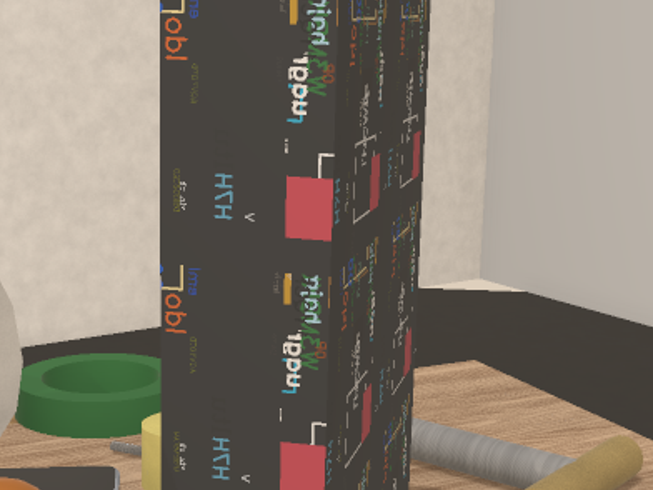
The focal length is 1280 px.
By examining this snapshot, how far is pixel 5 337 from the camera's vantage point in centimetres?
42.9

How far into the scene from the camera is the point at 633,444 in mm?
750

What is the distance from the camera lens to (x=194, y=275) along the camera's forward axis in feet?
1.481

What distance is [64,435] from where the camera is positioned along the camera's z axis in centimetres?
81.6

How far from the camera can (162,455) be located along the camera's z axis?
46.7 cm

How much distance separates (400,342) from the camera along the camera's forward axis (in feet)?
1.934

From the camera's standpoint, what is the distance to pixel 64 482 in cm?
72.0

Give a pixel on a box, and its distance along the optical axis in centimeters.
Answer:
[285, 317], 44.6 centimeters
